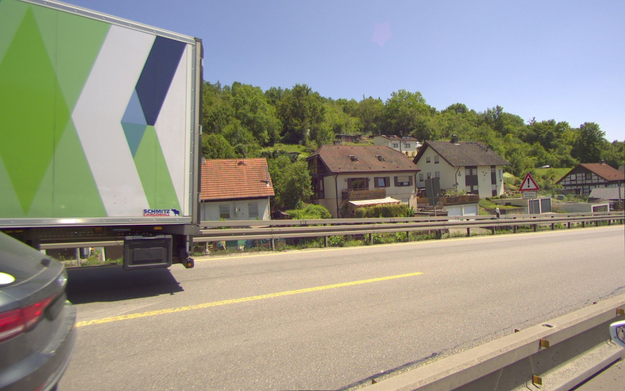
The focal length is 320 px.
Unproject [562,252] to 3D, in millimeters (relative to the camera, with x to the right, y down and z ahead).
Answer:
(7330, 1556, 9489)

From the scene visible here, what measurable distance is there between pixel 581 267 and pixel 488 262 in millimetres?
1973

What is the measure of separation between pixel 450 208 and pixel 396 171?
9.45 m

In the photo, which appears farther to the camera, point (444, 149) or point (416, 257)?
point (444, 149)

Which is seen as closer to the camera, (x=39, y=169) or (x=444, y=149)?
(x=39, y=169)

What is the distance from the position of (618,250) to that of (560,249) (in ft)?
5.67

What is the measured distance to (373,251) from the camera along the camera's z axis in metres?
9.37

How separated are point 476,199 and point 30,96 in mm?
56451

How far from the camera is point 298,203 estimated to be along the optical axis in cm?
3555

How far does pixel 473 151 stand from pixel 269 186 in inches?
1645

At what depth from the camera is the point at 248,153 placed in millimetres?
5648

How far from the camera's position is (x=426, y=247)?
34.1 ft

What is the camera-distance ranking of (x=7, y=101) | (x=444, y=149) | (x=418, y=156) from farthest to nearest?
(x=418, y=156) → (x=444, y=149) → (x=7, y=101)

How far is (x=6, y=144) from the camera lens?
3958mm

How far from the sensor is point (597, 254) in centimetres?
922

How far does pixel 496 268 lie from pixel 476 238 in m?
6.28

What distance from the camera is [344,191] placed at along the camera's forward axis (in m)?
36.3

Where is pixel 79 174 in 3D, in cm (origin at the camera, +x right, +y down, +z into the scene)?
(-320, -30, 436)

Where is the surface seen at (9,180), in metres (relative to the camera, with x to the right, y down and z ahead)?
(-3.79, -0.21, 3.98)

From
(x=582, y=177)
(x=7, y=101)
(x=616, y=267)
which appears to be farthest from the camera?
(x=582, y=177)

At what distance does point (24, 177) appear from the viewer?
405 cm

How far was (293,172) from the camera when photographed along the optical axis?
3530cm
